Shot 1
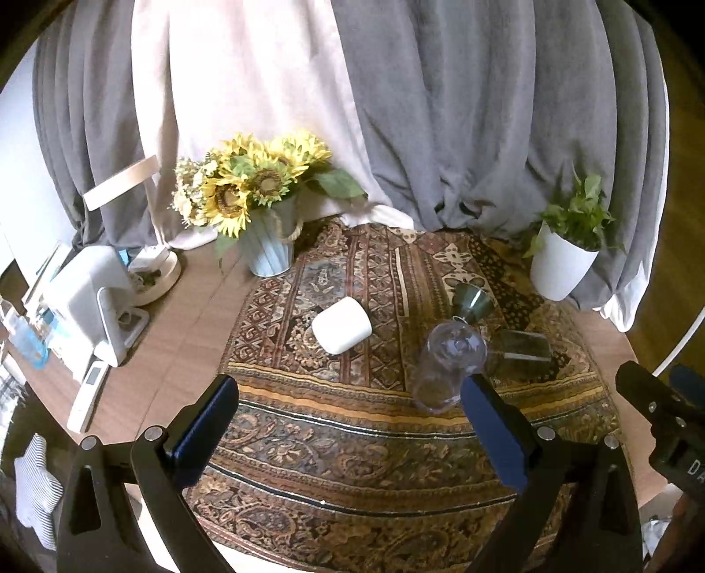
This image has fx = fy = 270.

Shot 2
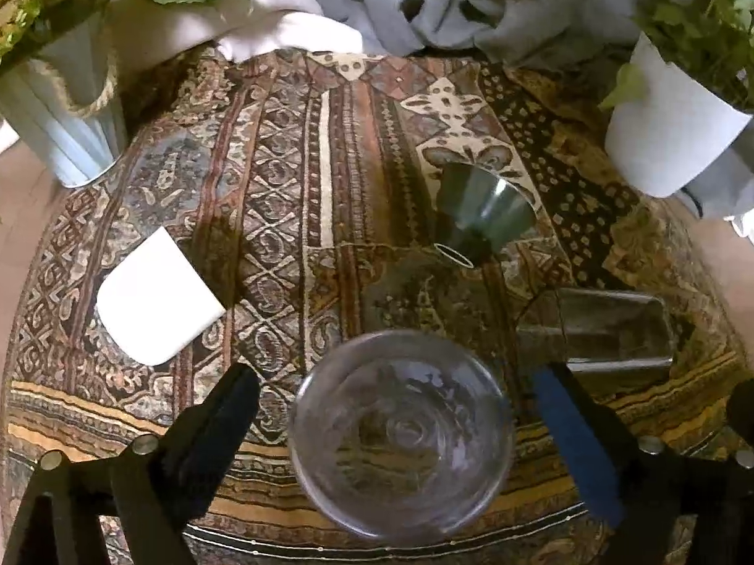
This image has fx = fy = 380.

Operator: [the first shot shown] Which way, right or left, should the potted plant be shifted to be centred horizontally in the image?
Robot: right
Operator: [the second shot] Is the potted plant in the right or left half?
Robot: right
